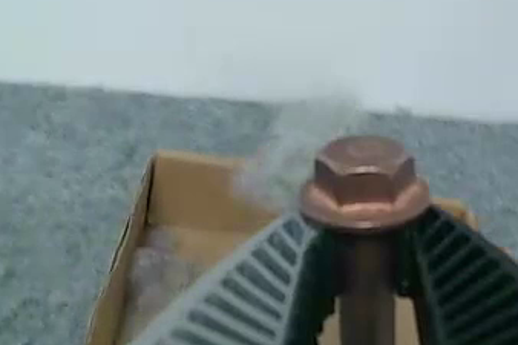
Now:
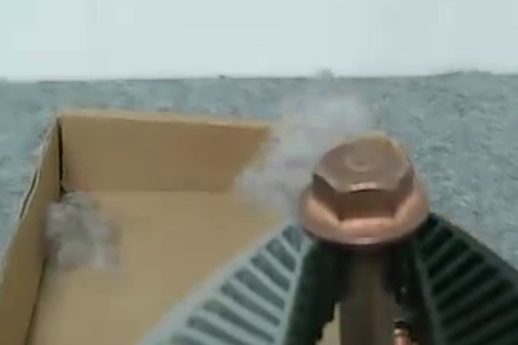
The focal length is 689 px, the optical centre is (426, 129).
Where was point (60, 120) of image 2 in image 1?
[154, 159]
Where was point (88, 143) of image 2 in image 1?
[176, 182]
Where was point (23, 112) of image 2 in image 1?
[115, 126]
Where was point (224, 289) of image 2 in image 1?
on the gripper
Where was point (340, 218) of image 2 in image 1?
moved
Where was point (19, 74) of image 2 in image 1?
[114, 84]
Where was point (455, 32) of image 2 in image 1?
out of view
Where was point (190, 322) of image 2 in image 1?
on the gripper
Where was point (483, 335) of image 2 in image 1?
on the gripper
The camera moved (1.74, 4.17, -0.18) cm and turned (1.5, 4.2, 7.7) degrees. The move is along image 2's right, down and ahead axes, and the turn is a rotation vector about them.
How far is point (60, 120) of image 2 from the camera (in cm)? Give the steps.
Same point in image 1: (154, 159)
Lens distortion: small
Corrected for the turn = (154, 159) rotated by (-1.5, -4.2, -7.7) degrees = (101, 219)
Shift in y = 219 - 120 = 99 px
Pixels from centre = 219 - 129 = 90 px
Depth = (focal length · move down - pixels from centre · move ahead) / shift = (689 · 4.17 - 90 · (-0.18)) / 99 = (2873.13 - (-16.2)) / 99 = 2889.33 / 99 = 29.2 cm
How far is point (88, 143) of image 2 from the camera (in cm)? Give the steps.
Same point in image 1: (176, 182)
Lens distortion: small
Corrected for the turn = (176, 182) rotated by (-1.5, -4.2, -7.7) degrees = (127, 240)
Shift in y = 240 - 143 = 97 px
Pixels from centre = 240 - 129 = 111 px
Depth = (focal length · move down - pixels from centre · move ahead) / shift = (689 · 4.17 - 111 · (-0.18)) / 97 = (2873.13 - (-19.98)) / 97 = 2893.11 / 97 = 29.8 cm
